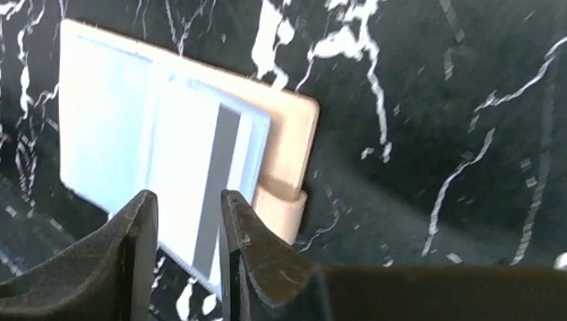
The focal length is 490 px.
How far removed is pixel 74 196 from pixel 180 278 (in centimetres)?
9.3

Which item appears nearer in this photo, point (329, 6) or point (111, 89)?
point (329, 6)

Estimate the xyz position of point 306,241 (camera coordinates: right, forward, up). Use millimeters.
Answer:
(9, 223, -36)

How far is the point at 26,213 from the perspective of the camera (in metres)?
0.338

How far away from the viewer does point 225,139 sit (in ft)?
0.718

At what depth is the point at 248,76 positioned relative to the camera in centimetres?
21.4

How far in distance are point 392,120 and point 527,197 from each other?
0.165 ft

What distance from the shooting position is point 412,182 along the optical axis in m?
0.192

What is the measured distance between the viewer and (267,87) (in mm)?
209

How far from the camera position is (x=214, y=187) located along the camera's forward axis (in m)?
0.230

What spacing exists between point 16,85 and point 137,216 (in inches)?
9.56

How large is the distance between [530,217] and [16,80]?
0.294 m

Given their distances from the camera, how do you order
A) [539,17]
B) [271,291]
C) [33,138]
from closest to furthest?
1. [271,291]
2. [539,17]
3. [33,138]

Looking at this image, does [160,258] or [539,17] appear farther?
[160,258]

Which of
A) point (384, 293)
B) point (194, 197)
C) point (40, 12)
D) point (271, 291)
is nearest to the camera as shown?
point (384, 293)

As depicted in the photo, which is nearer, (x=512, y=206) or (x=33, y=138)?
(x=512, y=206)

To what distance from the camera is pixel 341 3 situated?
7.31 inches

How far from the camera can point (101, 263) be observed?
0.278 ft

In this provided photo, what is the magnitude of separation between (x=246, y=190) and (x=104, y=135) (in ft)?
0.310

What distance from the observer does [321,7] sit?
7.47 inches

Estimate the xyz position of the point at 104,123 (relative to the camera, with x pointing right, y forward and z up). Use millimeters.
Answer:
(-98, 258, 20)

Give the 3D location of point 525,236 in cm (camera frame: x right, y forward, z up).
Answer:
(8.0, 17.9, -2.6)
